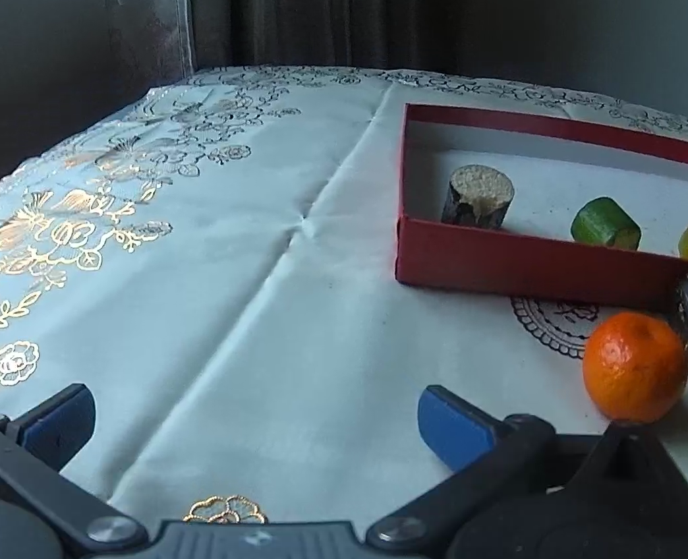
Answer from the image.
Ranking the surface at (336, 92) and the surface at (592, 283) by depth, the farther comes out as the surface at (336, 92).
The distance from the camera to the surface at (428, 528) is 6.5 centimeters.
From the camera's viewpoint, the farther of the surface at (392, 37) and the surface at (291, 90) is the surface at (392, 37).
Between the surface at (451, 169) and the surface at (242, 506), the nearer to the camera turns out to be the surface at (242, 506).
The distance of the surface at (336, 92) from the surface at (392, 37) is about 73.5 centimeters.
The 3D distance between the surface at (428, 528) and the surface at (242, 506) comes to 9.0 centimeters.
